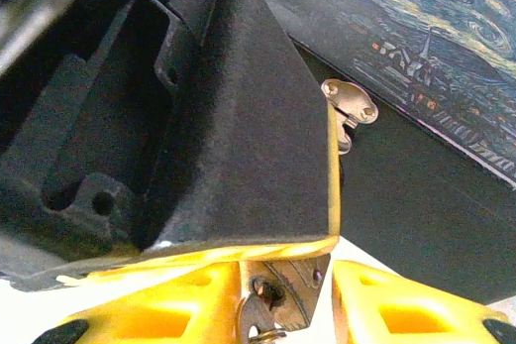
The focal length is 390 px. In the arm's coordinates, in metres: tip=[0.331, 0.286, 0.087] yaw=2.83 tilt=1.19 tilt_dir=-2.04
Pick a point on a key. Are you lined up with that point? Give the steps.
Key: at (258, 319)
Spot straight below the gripper: (288, 280)
Error right in the picture ≈ -0.005 m
Error up in the picture ≈ -0.008 m
Picture right, in the arm's axes = (cos(yaw), sin(yaw)) = (cos(2.83), sin(2.83)) = (-0.952, 0.307)
Picture up, in the arm's axes = (-sin(yaw), cos(yaw)) = (-0.307, -0.952)
Move = error right × picture right + error up × picture up = -0.005 × (-0.952, 0.307) + (-0.008) × (-0.307, -0.952) = (0.007, 0.006) m
New position = tip + move = (0.331, 0.286) + (0.007, 0.006) = (0.338, 0.292) m
Length of the move = √(0.007² + 0.006²) = 0.009 m
Lined up (within 0.02 m)? 0.009 < 0.02, so yes
